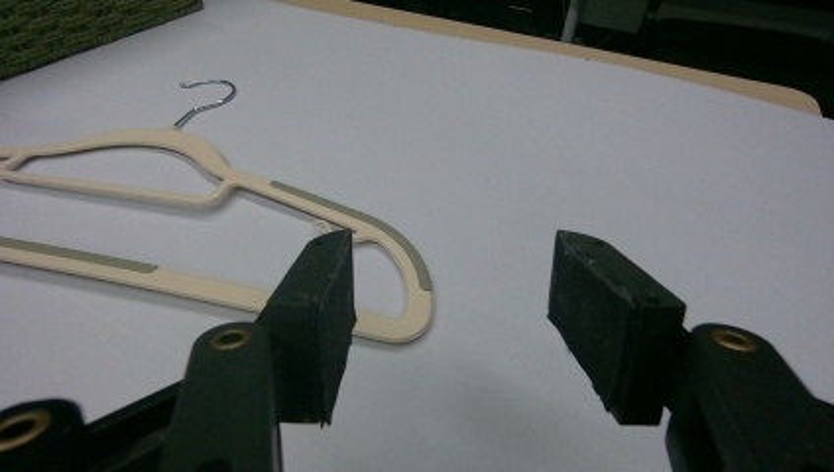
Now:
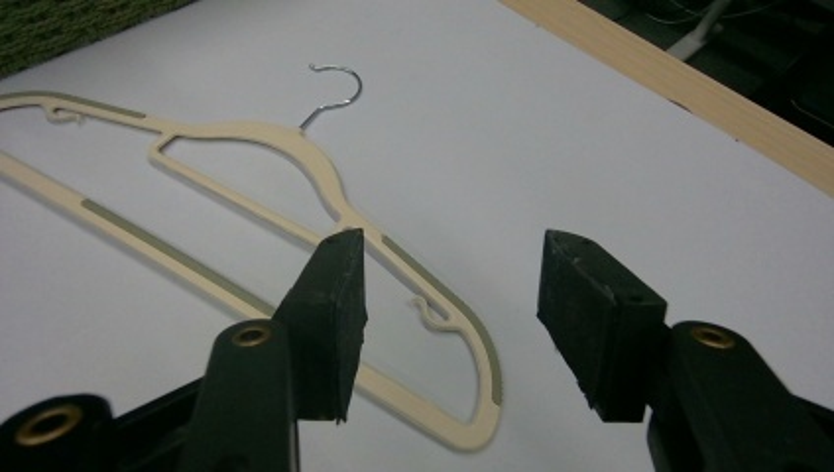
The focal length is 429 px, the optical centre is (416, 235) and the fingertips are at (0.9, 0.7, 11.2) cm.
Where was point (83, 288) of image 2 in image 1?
out of view
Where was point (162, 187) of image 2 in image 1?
[14, 201]
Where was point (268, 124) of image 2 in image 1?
[137, 129]
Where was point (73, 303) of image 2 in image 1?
out of view
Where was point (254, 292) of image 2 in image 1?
[131, 258]
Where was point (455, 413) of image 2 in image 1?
[385, 313]
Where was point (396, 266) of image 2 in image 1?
[290, 204]
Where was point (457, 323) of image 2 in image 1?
[367, 234]
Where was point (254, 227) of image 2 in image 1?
[125, 208]
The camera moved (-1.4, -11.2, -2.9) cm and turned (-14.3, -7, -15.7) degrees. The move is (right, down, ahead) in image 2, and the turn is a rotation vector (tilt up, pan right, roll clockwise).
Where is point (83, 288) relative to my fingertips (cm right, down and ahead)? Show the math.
Match in image 1: out of view, so can't triangulate
Depth by eye ≈ 24.8 cm
Right of the camera ≈ -19.5 cm
Down from the camera ≈ 3.1 cm
From the fingertips = (right, down, depth) − fingertips = (-19.5, 3.1, 24.8) − (0.9, 0.7, 11.2) = (-20.4, 2.4, 13.6) cm
If I closed now, would that point be between the fingertips? no
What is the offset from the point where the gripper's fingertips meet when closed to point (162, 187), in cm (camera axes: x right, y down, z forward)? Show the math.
Match in image 1: (14, 201)
Lens distortion: small
With the camera's turn undone = (14, 201) rotated by (14.3, 7, 15.7) degrees = (112, -2)
Parallax in y = -2 − 187 = -189 px
Pixels from centre = -2 − 235 = -237 px
Depth = (focal length × move down − pixels from centre × move ahead) / parallax = (429 × (-11.2) − (-237) × (-2.9)) / (-189) = (-4804.8 − 687.3) / (-189) = -5492.1 / (-189) = 29.1 cm
Right of the camera = (x − centre x) × depth / focal length = (162 − 416) × 29.1 / 429 = -17.2 cm
Down from the camera = (y − centre y) × depth / focal length = (187 − 235) × 29.1 / 429 = -3.3 cm
From the fingertips = (right, down, depth) − fingertips = (-17.2, -3.3, 29.1) − (0.9, 0.7, 11.2) = (-18.1, -4.0, 17.9) cm
If I closed now, would that point be between the fingertips? no
